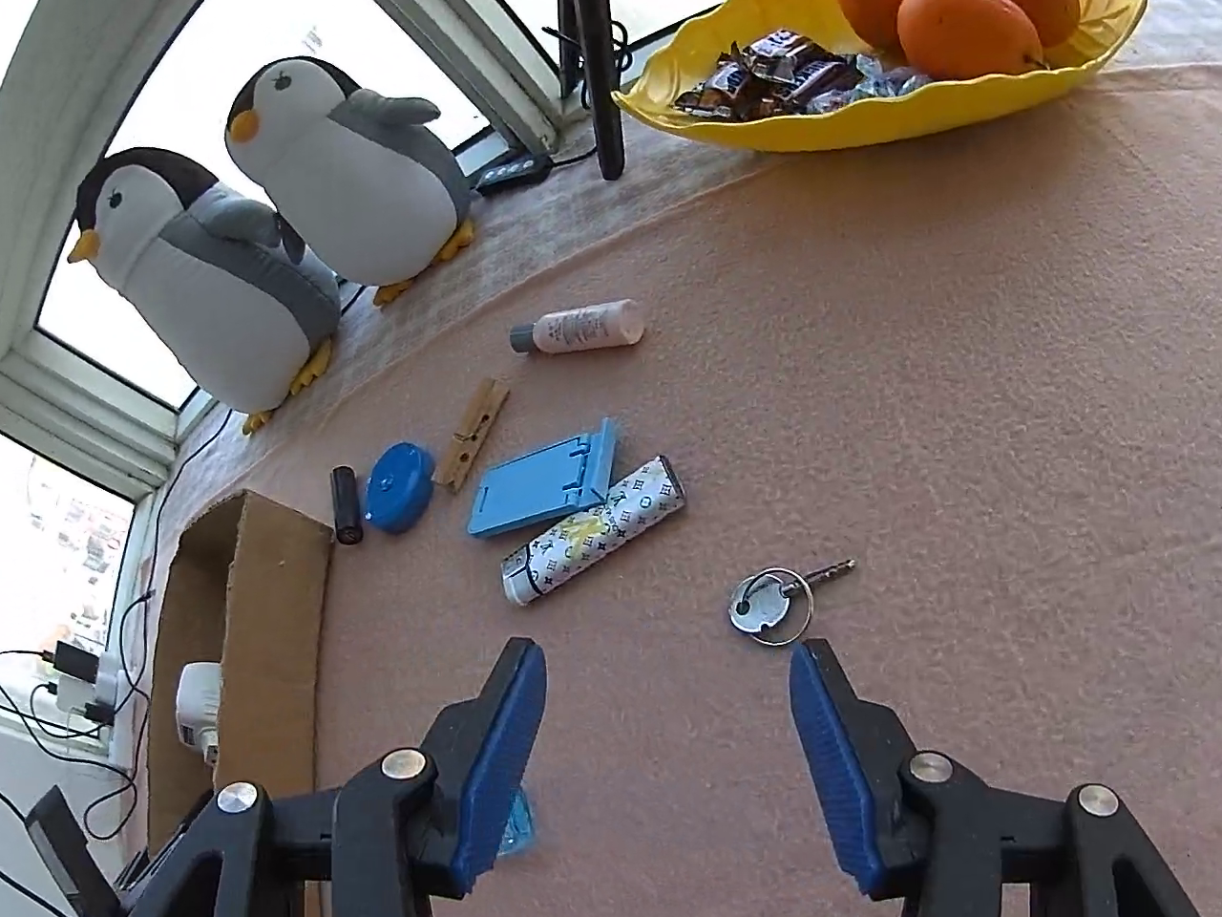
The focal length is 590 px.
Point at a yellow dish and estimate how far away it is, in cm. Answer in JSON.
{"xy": [792, 1], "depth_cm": 27.2}
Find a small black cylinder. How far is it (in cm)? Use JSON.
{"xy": [347, 497], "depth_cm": 31.6}
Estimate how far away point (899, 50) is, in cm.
24.6
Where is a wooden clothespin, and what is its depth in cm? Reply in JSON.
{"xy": [490, 394], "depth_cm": 28.2}
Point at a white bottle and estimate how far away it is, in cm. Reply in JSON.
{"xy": [606, 325], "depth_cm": 24.9}
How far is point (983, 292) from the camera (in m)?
0.19
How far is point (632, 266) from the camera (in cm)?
28.5
